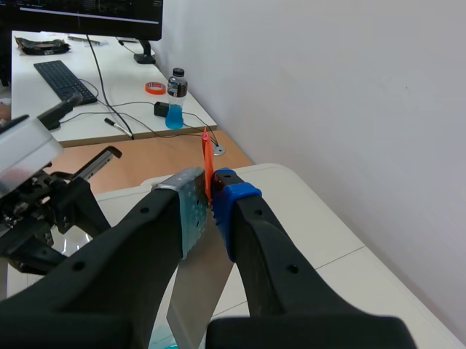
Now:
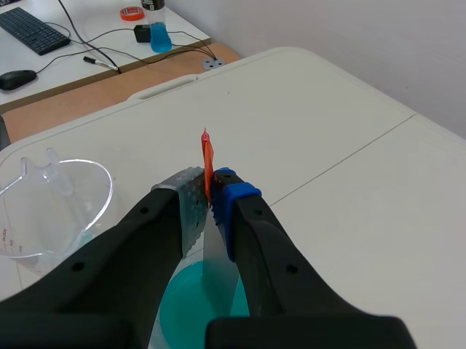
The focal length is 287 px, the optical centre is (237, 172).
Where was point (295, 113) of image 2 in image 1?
hidden
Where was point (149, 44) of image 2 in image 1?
[164, 119]
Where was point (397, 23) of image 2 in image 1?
[363, 167]
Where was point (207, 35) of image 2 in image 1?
[215, 122]
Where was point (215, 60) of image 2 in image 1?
[217, 146]
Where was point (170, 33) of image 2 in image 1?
[184, 113]
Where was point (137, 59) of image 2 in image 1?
[150, 130]
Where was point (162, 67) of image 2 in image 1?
[170, 143]
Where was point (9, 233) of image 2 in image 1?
hidden
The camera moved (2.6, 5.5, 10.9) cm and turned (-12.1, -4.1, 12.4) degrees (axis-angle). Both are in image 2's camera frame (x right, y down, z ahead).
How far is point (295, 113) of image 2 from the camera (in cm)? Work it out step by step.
Match in image 1: hidden, so can't triangulate
Estimated depth ≈ 41.6 cm
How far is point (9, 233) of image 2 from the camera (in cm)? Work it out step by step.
Match in image 1: hidden, so can't triangulate
Estimated depth ≈ 22.5 cm
